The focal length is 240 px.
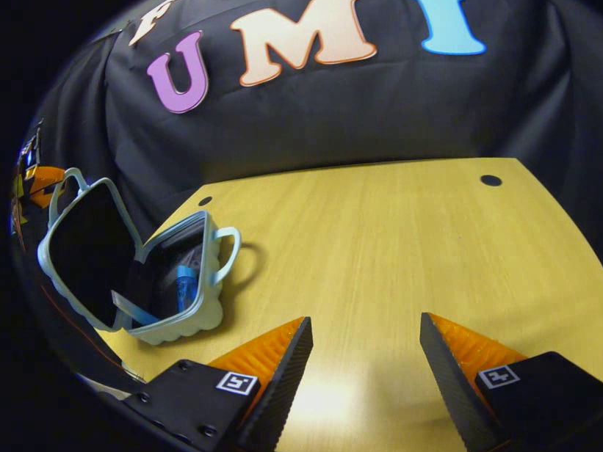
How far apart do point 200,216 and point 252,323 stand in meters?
0.321

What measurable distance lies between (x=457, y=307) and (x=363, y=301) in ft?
0.439

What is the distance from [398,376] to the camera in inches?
8.07

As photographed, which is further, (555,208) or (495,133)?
(495,133)

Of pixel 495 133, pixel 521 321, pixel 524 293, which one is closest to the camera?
pixel 521 321

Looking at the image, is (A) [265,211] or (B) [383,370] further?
(A) [265,211]

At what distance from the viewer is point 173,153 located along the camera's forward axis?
0.822 metres

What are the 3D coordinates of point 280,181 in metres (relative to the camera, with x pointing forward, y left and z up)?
(0.732, 0.071, 0.156)

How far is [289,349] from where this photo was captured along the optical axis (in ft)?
0.358

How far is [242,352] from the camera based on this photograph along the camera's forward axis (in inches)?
4.20

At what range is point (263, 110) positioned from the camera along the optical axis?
61.2cm

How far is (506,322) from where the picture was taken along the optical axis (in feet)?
0.620

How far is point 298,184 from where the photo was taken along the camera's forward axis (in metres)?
0.677

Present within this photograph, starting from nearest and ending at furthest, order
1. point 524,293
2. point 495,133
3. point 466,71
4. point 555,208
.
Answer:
1. point 524,293
2. point 555,208
3. point 466,71
4. point 495,133

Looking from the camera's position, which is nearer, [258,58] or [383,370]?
[383,370]

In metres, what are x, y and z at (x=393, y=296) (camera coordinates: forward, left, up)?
(0.300, -0.124, -0.115)

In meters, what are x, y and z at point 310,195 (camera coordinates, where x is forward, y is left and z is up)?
(0.602, -0.021, 0.088)

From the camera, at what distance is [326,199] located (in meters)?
0.565

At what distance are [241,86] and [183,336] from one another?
714 millimetres

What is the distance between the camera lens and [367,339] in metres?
0.263

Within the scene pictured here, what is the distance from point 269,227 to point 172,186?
27.72 inches

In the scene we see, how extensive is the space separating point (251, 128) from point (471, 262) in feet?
2.288
